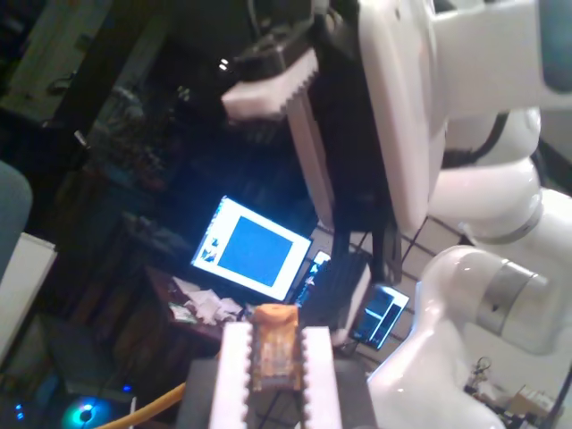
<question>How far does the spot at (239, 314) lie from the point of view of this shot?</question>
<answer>76.6 in</answer>
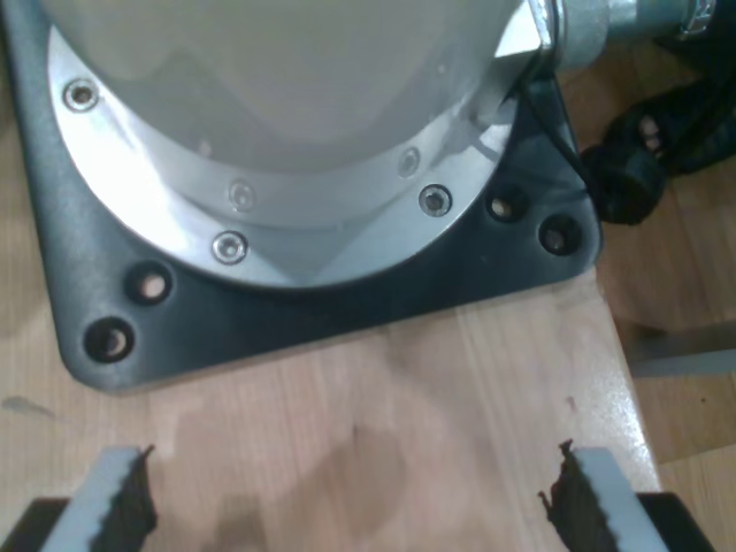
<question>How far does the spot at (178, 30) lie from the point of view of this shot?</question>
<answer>3.8 in</answer>
